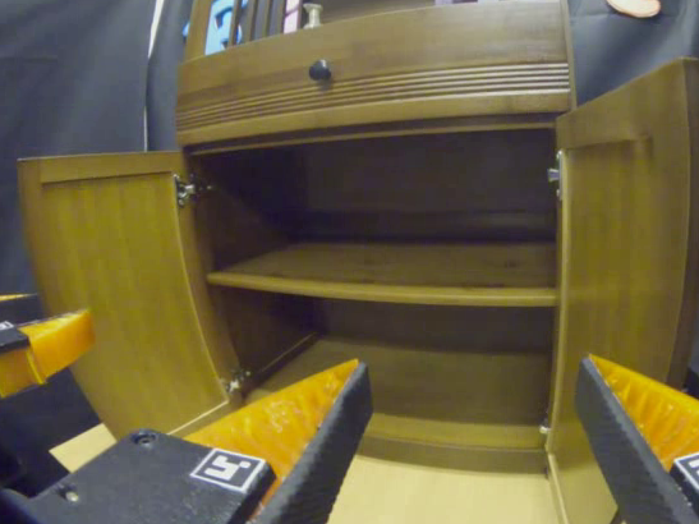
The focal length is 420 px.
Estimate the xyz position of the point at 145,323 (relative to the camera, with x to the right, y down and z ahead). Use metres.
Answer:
(-0.323, 0.115, 0.569)

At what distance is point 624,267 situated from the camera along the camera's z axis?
0.210m

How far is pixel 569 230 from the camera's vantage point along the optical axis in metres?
0.353

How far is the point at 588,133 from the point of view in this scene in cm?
25.4

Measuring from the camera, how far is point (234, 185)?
2.389 feet

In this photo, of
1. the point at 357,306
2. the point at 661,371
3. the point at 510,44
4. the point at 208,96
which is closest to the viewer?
the point at 661,371

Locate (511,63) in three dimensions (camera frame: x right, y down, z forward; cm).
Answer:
(16.1, -23.7, 35.4)

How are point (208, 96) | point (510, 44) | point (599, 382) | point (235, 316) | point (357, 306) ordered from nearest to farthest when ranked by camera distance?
point (599, 382) → point (510, 44) → point (208, 96) → point (235, 316) → point (357, 306)

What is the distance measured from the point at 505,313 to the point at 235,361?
56.1 cm

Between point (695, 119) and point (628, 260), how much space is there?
4.58 inches

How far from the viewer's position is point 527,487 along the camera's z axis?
520 millimetres

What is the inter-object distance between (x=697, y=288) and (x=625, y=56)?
37.19 inches

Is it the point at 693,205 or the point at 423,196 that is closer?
the point at 693,205

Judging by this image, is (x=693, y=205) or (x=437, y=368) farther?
(x=437, y=368)

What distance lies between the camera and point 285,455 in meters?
0.099

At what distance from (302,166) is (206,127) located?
1.239ft

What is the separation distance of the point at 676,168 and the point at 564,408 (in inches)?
15.01

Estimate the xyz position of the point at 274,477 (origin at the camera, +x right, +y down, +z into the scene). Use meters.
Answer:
(-0.023, 0.060, 0.088)

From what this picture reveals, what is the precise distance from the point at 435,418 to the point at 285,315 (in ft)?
1.373

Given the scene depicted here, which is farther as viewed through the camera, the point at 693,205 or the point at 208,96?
the point at 208,96

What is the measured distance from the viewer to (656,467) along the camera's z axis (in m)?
0.065

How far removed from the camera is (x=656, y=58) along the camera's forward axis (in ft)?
2.183

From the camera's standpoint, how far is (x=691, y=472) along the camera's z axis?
0.177 ft
